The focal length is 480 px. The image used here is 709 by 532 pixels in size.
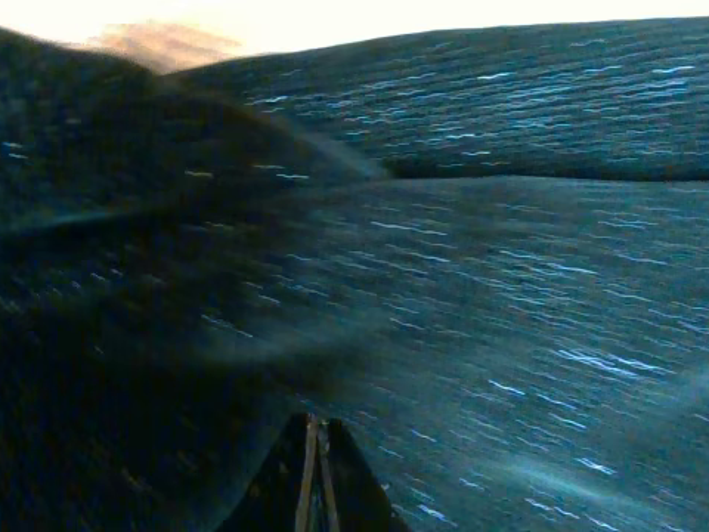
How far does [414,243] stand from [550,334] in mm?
61

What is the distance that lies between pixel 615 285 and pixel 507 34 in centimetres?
9.5

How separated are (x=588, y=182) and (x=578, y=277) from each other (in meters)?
0.033

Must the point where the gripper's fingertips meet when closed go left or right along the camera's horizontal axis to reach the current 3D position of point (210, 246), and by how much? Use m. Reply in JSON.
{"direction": "left", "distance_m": 0.041}

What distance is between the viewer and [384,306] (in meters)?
0.168

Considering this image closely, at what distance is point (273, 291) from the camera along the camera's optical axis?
0.534ft

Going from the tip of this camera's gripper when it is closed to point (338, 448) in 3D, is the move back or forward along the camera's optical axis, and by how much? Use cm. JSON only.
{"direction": "back", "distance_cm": 1.8}

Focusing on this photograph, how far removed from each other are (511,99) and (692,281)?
0.094 m

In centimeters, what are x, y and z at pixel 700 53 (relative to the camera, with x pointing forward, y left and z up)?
(16.1, -11.0, 6.8)

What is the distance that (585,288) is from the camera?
0.580 feet

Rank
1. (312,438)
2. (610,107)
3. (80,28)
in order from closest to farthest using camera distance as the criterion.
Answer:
(312,438) < (80,28) < (610,107)

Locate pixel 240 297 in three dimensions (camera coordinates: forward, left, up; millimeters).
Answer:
(161, 39, -11)

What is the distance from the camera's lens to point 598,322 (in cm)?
18.0

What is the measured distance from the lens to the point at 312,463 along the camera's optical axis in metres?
0.073

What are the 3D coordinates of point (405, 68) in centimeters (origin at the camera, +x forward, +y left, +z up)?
(15.3, -1.6, 6.2)

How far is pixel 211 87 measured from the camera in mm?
148

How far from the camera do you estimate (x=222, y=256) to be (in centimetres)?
16.0

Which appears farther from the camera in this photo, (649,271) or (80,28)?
(649,271)

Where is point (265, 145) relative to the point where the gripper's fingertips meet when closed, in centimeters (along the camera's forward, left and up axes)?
(6.0, 2.1, 7.3)

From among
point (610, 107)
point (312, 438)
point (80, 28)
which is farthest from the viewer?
point (610, 107)

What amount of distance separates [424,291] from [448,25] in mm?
86

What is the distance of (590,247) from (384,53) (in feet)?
0.320

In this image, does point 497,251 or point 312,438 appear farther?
point 497,251

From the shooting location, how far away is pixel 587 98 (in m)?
0.161

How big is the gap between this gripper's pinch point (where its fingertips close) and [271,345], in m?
0.071

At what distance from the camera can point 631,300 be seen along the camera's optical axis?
0.180 metres
